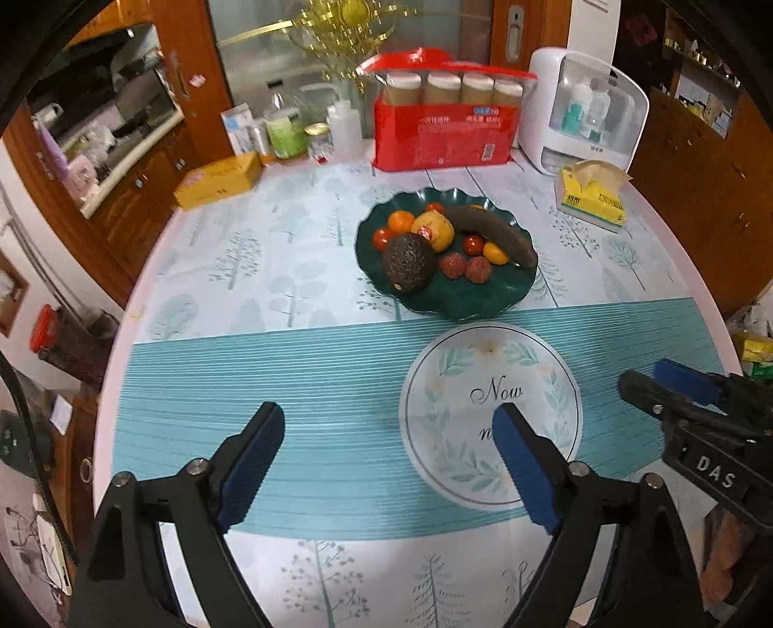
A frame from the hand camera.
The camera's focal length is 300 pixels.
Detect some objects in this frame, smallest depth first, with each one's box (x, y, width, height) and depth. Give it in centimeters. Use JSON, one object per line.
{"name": "avocado", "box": [382, 233, 55, 60], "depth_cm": 31.3}
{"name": "dark green plate", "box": [355, 188, 181, 133], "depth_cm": 34.2}
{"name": "cherry tomato", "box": [483, 242, 26, 23], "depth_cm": 35.1}
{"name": "cherry tomato", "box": [463, 235, 21, 22], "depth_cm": 35.9}
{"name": "cherry tomato", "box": [372, 228, 23, 24], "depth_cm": 36.9}
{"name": "red paper cup package", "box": [358, 48, 179, 123], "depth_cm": 38.2}
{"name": "yellow tissue pack", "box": [555, 160, 75, 72], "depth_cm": 39.3}
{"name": "yellow cardboard box", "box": [555, 169, 71, 63], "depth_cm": 39.4}
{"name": "green plastic bottle", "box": [264, 79, 44, 80], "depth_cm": 45.5}
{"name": "yellow cardboard box", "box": [174, 152, 88, 58], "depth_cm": 47.4}

